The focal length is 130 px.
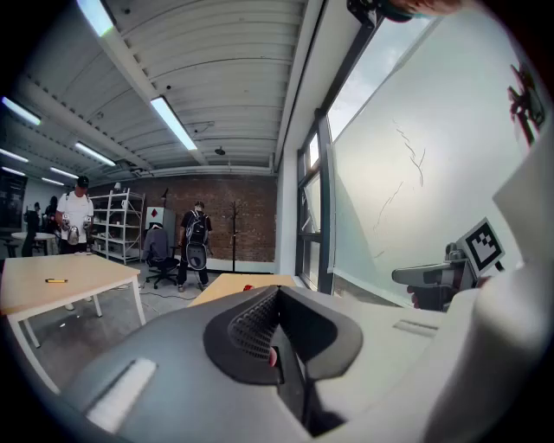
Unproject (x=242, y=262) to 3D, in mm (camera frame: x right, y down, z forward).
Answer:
(-817, 1035, 3094)

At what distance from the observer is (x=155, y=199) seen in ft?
9.48

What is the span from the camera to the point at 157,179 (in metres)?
2.91

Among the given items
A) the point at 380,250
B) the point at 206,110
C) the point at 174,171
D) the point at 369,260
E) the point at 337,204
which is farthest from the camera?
the point at 174,171

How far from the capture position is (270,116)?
1.74 meters

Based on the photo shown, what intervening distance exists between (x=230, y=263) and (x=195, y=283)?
3.237 feet

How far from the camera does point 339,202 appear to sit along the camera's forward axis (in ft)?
3.61

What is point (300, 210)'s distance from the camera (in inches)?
81.82

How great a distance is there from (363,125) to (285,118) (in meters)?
1.28

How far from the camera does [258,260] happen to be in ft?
10.30

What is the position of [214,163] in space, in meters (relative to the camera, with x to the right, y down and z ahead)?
(-1.722, -1.598, 3.286)

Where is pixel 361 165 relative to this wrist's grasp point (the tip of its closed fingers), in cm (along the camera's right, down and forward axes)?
(60.2, -44.9, 68.4)

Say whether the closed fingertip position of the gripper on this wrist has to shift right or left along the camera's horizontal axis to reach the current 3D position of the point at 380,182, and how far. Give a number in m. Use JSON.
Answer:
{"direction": "right", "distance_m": 0.612}

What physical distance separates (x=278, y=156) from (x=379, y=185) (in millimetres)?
2392

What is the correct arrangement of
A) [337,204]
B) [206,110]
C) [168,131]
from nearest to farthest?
[337,204] → [206,110] → [168,131]

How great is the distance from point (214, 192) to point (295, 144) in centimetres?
227.6

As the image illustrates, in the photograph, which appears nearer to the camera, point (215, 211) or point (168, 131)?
point (168, 131)

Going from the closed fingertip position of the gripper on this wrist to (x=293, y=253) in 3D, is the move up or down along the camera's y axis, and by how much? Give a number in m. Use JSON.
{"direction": "down", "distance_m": 0.473}

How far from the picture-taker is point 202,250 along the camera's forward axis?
1.94 metres

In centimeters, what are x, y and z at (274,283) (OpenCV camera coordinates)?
(-0.7, 46.7, 91.8)

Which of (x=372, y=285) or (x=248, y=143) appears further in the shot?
(x=248, y=143)

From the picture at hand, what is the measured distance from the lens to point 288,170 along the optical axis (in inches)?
85.49

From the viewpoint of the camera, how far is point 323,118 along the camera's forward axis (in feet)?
4.10

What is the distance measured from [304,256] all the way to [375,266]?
4.744ft

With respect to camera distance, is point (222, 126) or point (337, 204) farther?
point (222, 126)

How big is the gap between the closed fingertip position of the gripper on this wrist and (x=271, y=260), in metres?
3.21

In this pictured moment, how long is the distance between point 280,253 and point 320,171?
1374 mm
